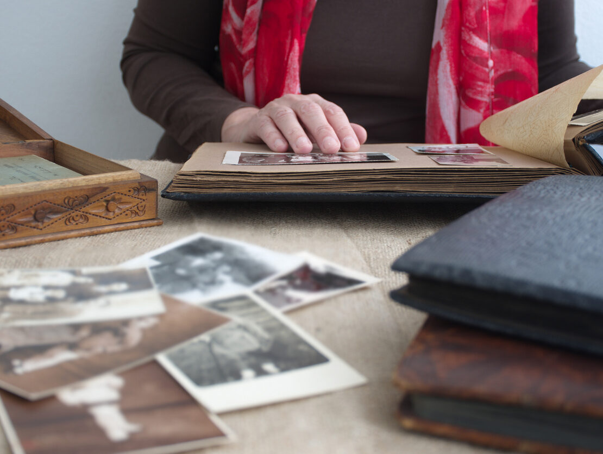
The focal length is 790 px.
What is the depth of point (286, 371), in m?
0.426
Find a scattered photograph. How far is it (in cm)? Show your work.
Location: (255, 360)
Endpoints: (159, 355), (363, 378)
Apparent size = √((363 − 159)² + (378 − 355)²) = 205 px
True size ≈ 11.2 cm
Depth = focal length × true size / apparent size = 790 × 11.2 / 205 = 43.2 cm
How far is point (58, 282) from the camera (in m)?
0.484
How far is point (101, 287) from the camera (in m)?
0.479
